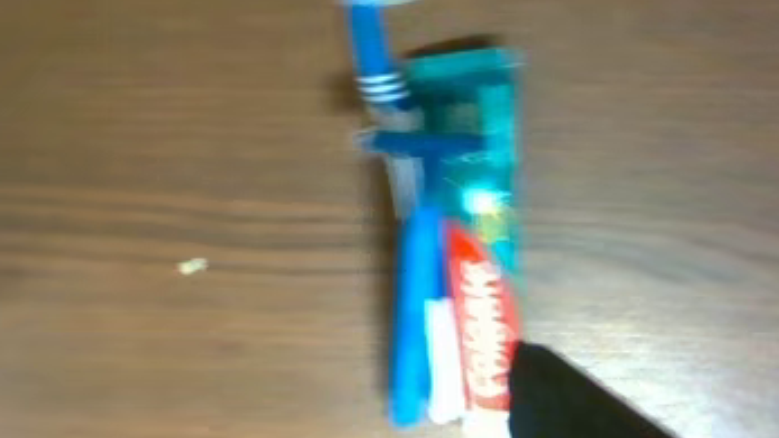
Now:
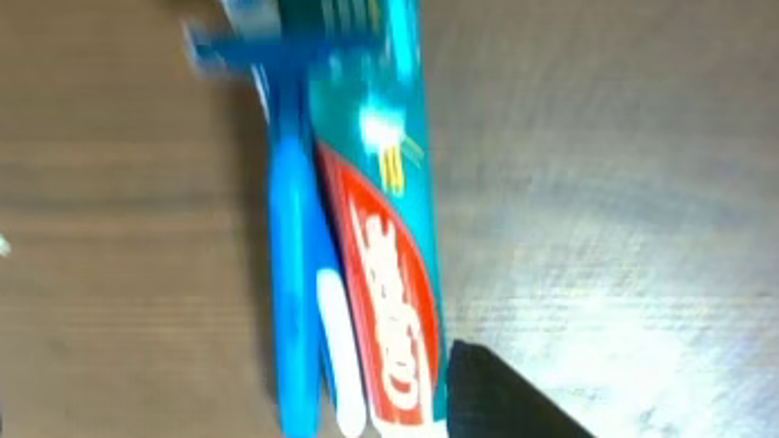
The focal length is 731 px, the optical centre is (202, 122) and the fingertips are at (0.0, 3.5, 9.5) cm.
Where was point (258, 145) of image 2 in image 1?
[393, 209]
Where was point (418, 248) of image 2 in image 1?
[505, 285]
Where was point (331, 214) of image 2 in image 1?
[444, 260]
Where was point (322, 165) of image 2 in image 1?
[441, 225]
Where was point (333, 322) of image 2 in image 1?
[437, 337]
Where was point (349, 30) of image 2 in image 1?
[468, 136]
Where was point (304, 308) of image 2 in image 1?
[420, 325]
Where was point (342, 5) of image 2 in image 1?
[464, 119]
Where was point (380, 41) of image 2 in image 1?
[494, 145]
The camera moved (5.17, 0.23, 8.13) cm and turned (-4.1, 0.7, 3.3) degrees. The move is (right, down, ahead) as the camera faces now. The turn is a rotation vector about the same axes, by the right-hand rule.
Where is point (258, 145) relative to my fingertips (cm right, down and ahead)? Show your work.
Match in image 1: (393, 209)
Lens distortion: small
Corrected for the turn = (393, 209) rotated by (4.1, -0.7, -3.3) degrees = (386, 145)
Shift in x = 386 − 258 = 128 px
Pixels from centre = 386 − 202 = 184 px
Depth = (focal length × move right − pixels from centre × move ahead) ÷ shift = (731 × 5.17 − 184 × 8.13) ÷ 128 = (3779.27 − 1495.92) ÷ 128 = 2283.35 ÷ 128 = 17.8 cm
Right of the camera = (x − centre x) × depth ÷ focal length = (258 − 202) × 17.8 ÷ 731 = 1.4 cm
Down from the camera = (y − centre y) × depth ÷ focal length = (145 − 122) × 17.8 ÷ 731 = 0.6 cm
From the fingertips = (right, down, depth) − fingertips = (1.4, 0.6, 17.8) − (0.0, 3.5, 9.5) = (1.4, -2.9, 8.3) cm
If I closed now, would that point be between the fingertips? no
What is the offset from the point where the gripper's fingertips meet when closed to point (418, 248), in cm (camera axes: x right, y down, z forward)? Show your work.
Match in image 1: (505, 285)
Lens distortion: small
Corrected for the turn = (505, 285) rotated by (4.1, -0.7, -3.3) degrees = (498, 213)
Shift in x = 498 − 418 = 80 px
Pixels from centre = 498 − 202 = 296 px
Depth = (focal length × move right − pixels from centre × move ahead) ÷ shift = (731 × 5.17 − 296 × 8.13) ÷ 80 = (3779.27 − 2406.48) ÷ 80 = 1372.79 ÷ 80 = 17.2 cm
Right of the camera = (x − centre x) × depth ÷ focal length = (418 − 202) × 17.2 ÷ 731 = 5.1 cm
Down from the camera = (y − centre y) × depth ÷ focal length = (248 − 122) × 17.2 ÷ 731 = 3.0 cm
From the fingertips = (right, down, depth) − fingertips = (5.1, 3.0, 17.2) − (0.0, 3.5, 9.5) = (5.1, -0.5, 7.7) cm
If I closed now, would that point be between the fingertips? no
